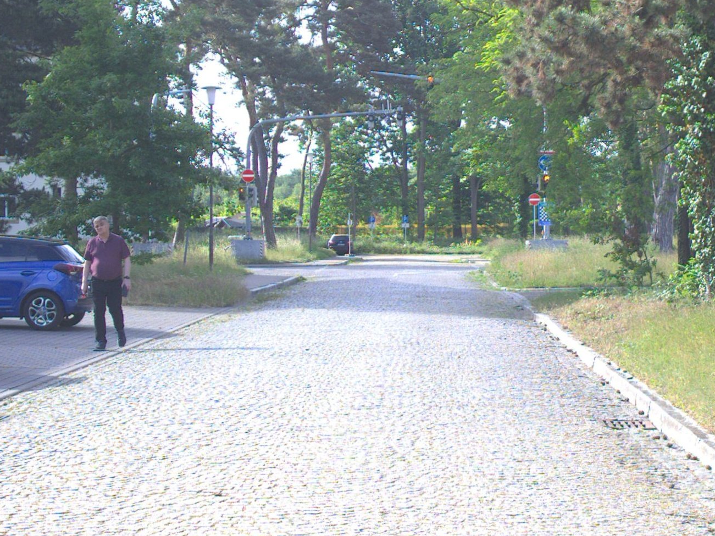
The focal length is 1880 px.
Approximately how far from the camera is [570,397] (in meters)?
18.0

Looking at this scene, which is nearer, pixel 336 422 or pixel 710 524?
pixel 710 524

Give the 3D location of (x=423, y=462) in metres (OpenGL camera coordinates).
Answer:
(0.44, -1.30, -12.64)

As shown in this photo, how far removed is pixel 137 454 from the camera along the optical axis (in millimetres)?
13259

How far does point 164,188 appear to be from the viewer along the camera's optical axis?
1630 inches

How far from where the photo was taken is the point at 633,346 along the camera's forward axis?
22512 millimetres

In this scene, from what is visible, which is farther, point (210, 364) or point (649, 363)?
point (210, 364)

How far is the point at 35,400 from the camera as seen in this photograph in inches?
712

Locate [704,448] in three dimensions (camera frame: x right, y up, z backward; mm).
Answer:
(2556, -1325, -13798)

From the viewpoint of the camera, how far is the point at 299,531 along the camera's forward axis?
32.0ft

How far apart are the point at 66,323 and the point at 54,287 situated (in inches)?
23.4

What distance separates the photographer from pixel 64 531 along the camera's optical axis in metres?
9.80

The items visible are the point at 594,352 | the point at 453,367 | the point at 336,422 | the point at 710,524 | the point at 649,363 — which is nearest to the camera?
the point at 710,524

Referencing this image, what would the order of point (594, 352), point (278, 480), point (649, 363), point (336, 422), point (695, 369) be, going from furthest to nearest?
point (594, 352) → point (649, 363) → point (695, 369) → point (336, 422) → point (278, 480)

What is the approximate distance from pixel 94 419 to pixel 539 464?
4702 mm

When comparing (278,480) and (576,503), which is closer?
(576,503)

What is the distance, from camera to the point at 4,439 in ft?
47.6

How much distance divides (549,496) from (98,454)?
3.52 metres

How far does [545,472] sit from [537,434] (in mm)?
2288

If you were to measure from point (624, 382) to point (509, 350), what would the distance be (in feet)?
15.4

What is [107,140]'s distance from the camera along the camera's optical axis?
43.7 metres

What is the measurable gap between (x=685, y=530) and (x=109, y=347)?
55.6 feet

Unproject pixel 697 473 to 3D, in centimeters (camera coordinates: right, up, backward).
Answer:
(230, -139, -1269)
